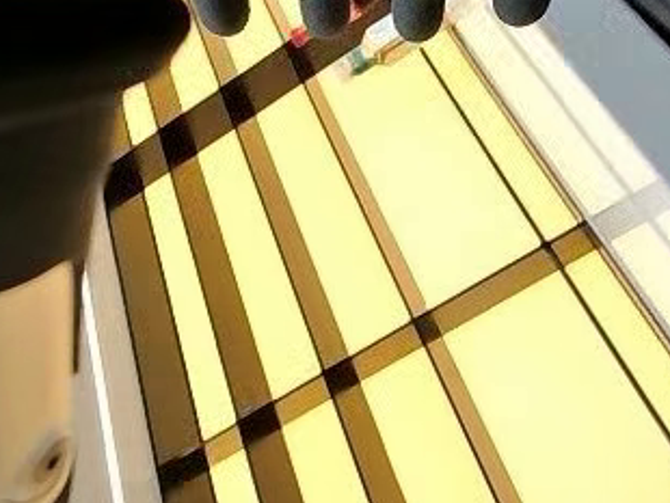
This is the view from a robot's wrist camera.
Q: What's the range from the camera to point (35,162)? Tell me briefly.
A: From the viewpoint of this photo, point (35,162) is 60 mm away.
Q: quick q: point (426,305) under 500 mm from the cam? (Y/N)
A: N
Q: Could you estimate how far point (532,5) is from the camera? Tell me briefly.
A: Along the camera's viewing axis, point (532,5) is 158 mm out.
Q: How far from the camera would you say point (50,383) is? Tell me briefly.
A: Point (50,383) lies at roughly 78 mm from the camera.
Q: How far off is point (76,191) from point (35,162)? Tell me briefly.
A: The Euclidean distance from point (35,162) to point (76,191) measures 7 mm.
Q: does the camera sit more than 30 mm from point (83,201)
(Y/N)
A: Y
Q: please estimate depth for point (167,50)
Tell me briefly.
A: Relative to the camera, point (167,50) sits at a depth of 66 mm.
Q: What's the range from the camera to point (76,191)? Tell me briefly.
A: Point (76,191) sits 67 mm from the camera.
